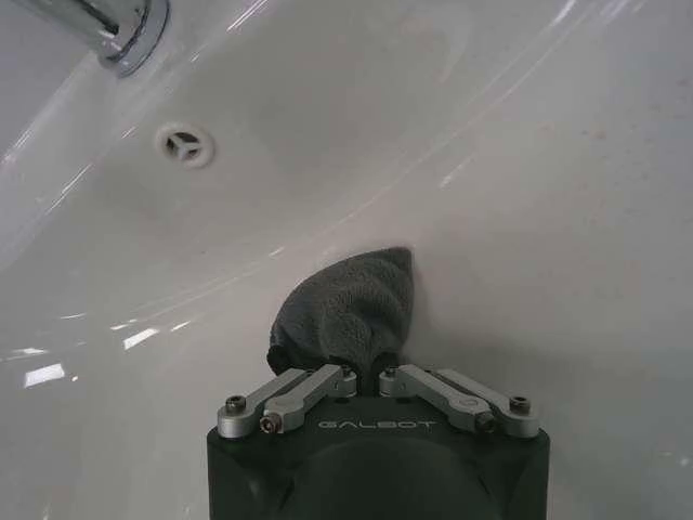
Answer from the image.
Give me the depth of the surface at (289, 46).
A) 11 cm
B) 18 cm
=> B) 18 cm
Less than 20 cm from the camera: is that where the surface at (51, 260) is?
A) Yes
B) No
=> B) No
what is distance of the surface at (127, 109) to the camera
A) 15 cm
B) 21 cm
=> B) 21 cm
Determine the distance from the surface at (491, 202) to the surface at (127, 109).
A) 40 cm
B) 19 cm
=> B) 19 cm
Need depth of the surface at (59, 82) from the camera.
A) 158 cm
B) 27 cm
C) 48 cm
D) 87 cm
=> B) 27 cm
